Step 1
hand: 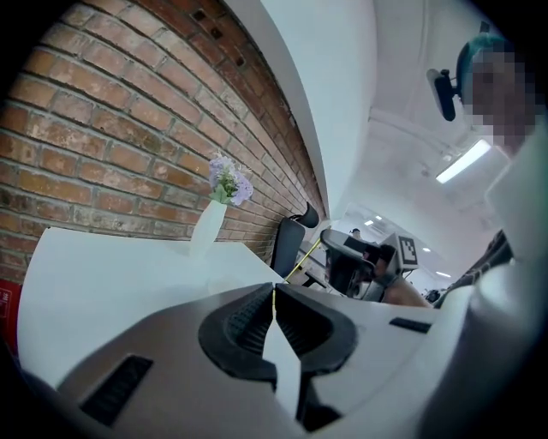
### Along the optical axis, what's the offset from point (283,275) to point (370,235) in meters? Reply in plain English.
Something like 3.02 metres.

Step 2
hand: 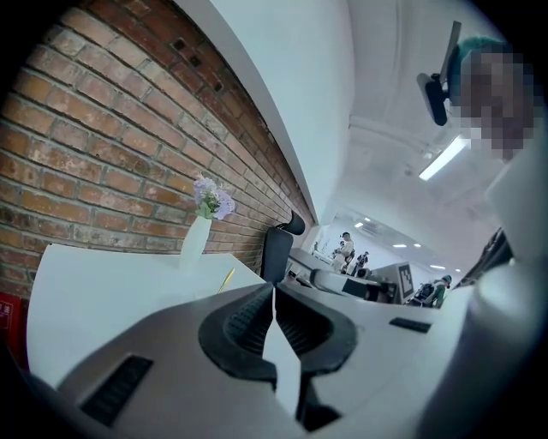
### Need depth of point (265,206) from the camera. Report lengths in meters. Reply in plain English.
Estimated at 0.93 metres.

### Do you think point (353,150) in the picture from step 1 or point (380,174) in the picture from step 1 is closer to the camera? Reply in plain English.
Point (353,150) in the picture from step 1 is nearer the lens.

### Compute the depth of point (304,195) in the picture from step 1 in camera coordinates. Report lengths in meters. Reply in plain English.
That's 1.21 metres.

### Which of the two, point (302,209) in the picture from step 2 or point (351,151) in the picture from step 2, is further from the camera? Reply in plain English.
Probably point (351,151) in the picture from step 2.

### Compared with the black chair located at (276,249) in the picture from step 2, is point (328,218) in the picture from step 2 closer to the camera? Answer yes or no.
no

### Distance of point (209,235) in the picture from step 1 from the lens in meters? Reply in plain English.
Depth: 0.39 metres.

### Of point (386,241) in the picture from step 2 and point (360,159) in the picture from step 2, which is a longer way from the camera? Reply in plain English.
point (386,241) in the picture from step 2

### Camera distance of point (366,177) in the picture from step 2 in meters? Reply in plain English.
Roughly 2.76 metres from the viewpoint.

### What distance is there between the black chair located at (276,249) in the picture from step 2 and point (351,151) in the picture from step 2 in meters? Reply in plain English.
~2.85 metres

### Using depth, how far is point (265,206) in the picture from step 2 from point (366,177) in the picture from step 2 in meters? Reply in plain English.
About 3.14 metres apart.

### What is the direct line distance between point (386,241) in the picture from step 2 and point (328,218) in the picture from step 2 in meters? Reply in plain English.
Just about 3.25 metres.

